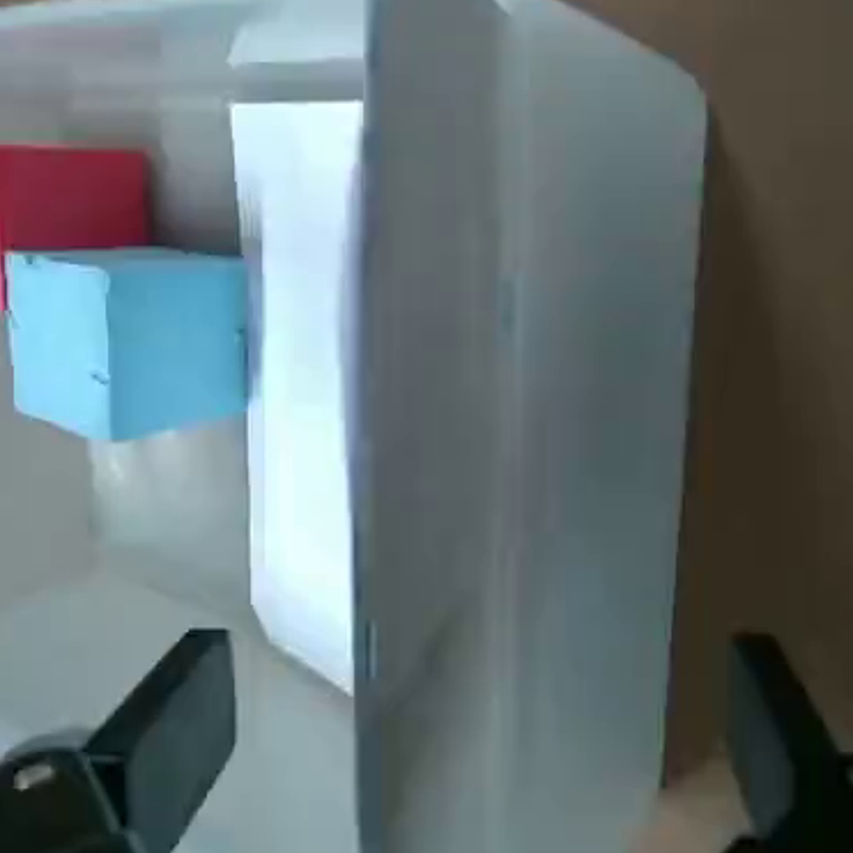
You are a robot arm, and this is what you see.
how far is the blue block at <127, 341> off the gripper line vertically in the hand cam Looks like 39mm up.
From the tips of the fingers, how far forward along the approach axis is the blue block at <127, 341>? 142mm or so.
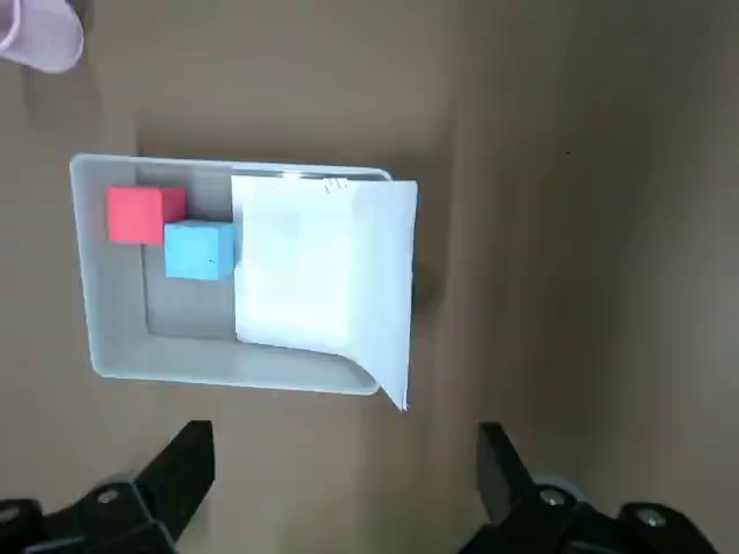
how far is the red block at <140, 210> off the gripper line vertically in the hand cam Looks like 87mm up.
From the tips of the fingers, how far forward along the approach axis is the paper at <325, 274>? 409mm or so.
